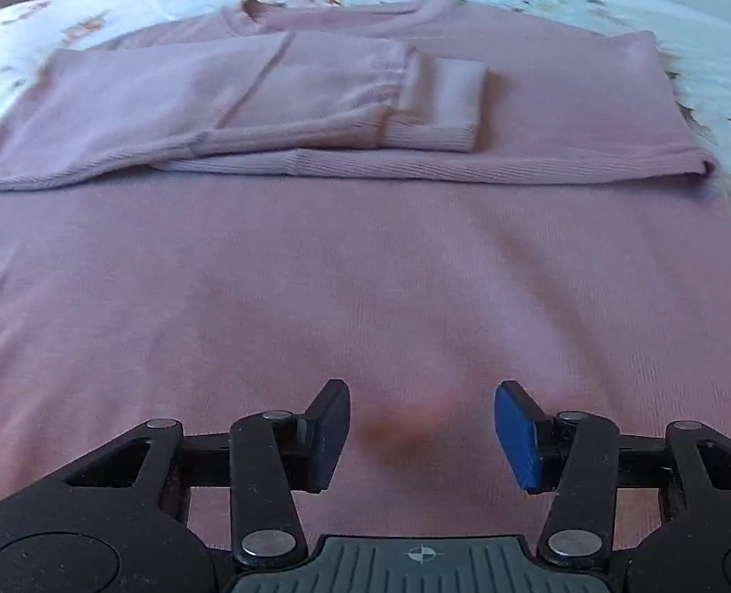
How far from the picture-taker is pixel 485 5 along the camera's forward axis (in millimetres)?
374

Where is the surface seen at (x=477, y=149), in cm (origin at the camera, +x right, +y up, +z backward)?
(5.6, 7.4, -25.0)

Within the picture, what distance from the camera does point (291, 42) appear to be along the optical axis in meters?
0.33

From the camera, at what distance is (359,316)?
0.20 meters

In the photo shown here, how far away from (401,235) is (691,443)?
0.526 ft

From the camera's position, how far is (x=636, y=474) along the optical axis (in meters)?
0.08

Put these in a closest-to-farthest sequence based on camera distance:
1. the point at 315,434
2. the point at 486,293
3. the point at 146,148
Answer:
the point at 315,434, the point at 486,293, the point at 146,148

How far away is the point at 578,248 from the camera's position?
0.21 metres

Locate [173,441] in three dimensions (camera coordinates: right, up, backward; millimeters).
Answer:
(-34, -26, -86)

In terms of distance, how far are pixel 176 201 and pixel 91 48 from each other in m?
0.28

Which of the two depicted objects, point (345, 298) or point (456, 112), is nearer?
point (345, 298)

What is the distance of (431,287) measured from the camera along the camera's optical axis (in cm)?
20.1

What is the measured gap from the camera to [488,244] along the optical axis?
0.695 ft

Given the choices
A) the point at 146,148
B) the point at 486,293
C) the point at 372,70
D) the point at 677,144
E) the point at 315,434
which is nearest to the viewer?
the point at 315,434

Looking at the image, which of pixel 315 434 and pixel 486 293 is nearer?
pixel 315 434

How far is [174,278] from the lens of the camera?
218 millimetres

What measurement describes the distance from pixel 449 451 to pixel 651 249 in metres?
0.13

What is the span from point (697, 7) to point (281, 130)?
18.00 inches

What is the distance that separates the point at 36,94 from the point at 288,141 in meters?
0.27

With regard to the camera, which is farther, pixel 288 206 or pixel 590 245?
pixel 288 206

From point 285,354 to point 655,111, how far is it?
252 millimetres

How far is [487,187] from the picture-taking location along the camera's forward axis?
23.6cm

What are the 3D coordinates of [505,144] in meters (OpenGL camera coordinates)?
(0.070, 0.077, -0.251)
